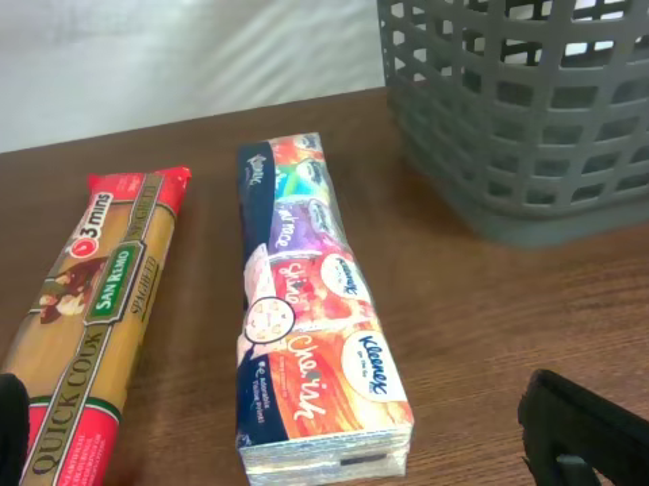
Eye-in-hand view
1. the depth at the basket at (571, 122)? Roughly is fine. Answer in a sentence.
It's roughly 10 in from the lens.
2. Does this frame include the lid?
no
